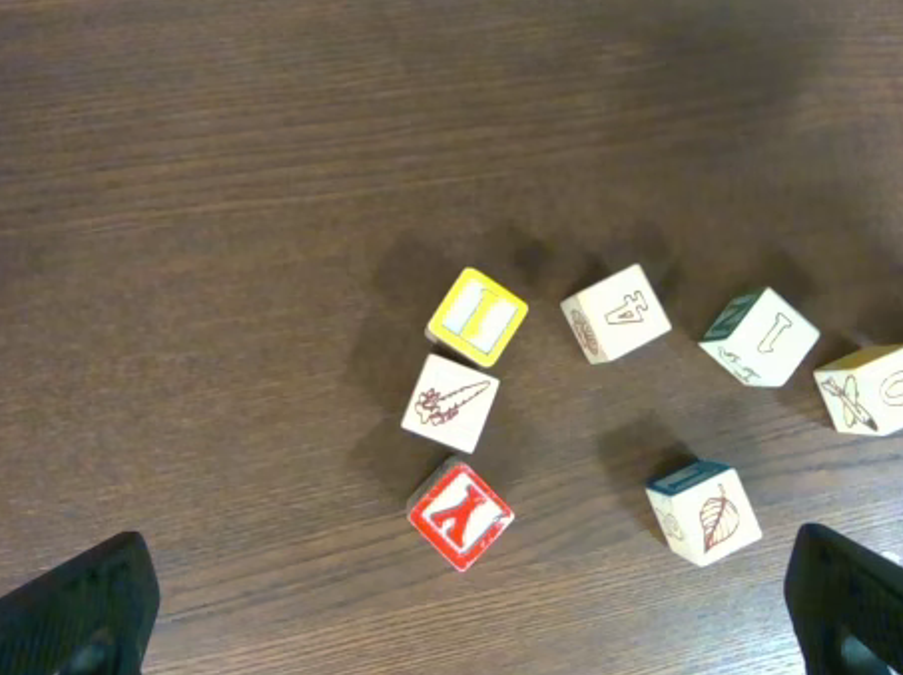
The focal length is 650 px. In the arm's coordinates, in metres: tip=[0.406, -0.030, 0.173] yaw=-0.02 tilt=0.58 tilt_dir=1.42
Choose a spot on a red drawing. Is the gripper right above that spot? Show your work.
Red drawing: at (431, 401)
Where the gripper would land: (436, 472)
Error right in the picture: about -0.003 m
Error up in the picture: about 0.027 m
Picture right, in the arm's axes = (cos(yaw), sin(yaw)) = (cos(-0.02), sin(-0.02)) = (1.000, -0.020)
Picture up, in the arm's axes = (-sin(yaw), cos(yaw)) = (0.020, 1.000)
Move = error right * picture right + error up * picture up = -0.003 * (1.000, -0.020) + 0.027 * (0.020, 1.000) = (-0.002, 0.027) m
Goal = tip + move = (0.406, -0.030) + (-0.002, 0.027) = (0.404, -0.003) m
Distance to move = sqrt((-0.002)^2 + 0.027^2) = 0.027 m
Lined up (within 0.02 m)? 0.027 >= 0.02, so no
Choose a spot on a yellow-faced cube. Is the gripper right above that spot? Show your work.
Yellow-faced cube: at (477, 321)
Where the gripper would land: (436, 472)
Error right in the picture: about 0.015 m
Error up in the picture: about 0.058 m
Picture right, in the arm's axes = (cos(yaw), sin(yaw)) = (cos(-0.02), sin(-0.02)) = (1.000, -0.020)
Picture up, in the arm's axes = (-sin(yaw), cos(yaw)) = (0.020, 1.000)
Move = error right * picture right + error up * picture up = 0.015 * (1.000, -0.020) + 0.058 * (0.020, 1.000) = (0.016, 0.058) m
Goal = tip + move = (0.406, -0.030) + (0.016, 0.058) = (0.422, 0.028) m
Distance to move = sqrt(0.016^2 + 0.058^2) = 0.060 m
Lined up (within 0.02 m)? 0.060 >= 0.02, so no
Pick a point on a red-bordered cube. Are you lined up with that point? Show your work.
Red-bordered cube: at (459, 512)
Where the gripper would land: (436, 472)
Error right in the picture: about 0.009 m
Error up in the picture: about -0.015 m
Picture right, in the arm's axes = (cos(yaw), sin(yaw)) = (cos(-0.02), sin(-0.02)) = (1.000, -0.020)
Picture up, in the arm's axes = (-sin(yaw), cos(yaw)) = (0.020, 1.000)
Move = error right * picture right + error up * picture up = 0.009 * (1.000, -0.020) + (-0.015) * (0.020, 1.000) = (0.009, -0.015) m
Goal = tip + move = (0.406, -0.030) + (0.009, -0.015) = (0.415, -0.045) m
Distance to move = sqrt(0.009^2 + (-0.015)^2) = 0.017 m
Lined up (within 0.02 m)? 0.017 < 0.02, so yes
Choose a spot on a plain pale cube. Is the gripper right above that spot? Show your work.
Plain pale cube: at (876, 387)
Where the gripper would land: (436, 472)
Error right in the picture: about 0.183 m
Error up in the picture: about 0.036 m
Picture right, in the arm's axes = (cos(yaw), sin(yaw)) = (cos(-0.02), sin(-0.02)) = (1.000, -0.020)
Picture up, in the arm's axes = (-sin(yaw), cos(yaw)) = (0.020, 1.000)
Move = error right * picture right + error up * picture up = 0.183 * (1.000, -0.020) + 0.036 * (0.020, 1.000) = (0.184, 0.032) m
Goal = tip + move = (0.406, -0.030) + (0.184, 0.032) = (0.590, 0.002) m
Distance to move = sqrt(0.184^2 + 0.032^2) = 0.187 m
Lined up (within 0.02 m)? 0.187 >= 0.02, so no
